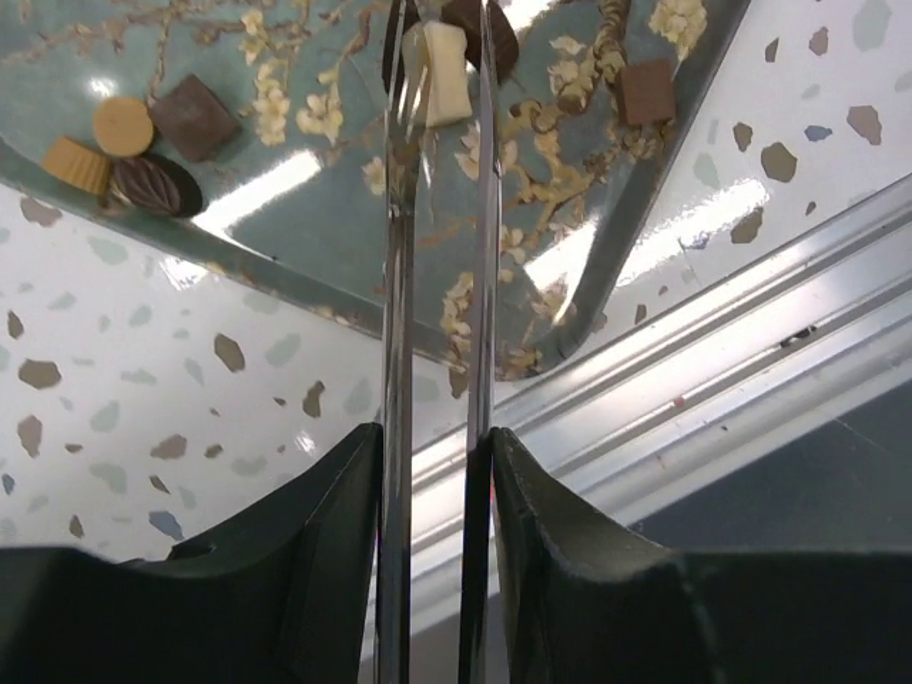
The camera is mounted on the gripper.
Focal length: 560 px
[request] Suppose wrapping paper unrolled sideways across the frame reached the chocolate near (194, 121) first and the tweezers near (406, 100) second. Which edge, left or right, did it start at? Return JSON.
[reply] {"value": "left"}
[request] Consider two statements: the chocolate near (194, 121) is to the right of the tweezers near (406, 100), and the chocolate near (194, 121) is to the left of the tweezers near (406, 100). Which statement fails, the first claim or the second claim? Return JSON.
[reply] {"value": "the first claim"}
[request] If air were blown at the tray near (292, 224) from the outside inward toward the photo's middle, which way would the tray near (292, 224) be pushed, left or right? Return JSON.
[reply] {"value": "right"}
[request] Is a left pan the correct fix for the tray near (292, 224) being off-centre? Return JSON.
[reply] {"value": "yes"}
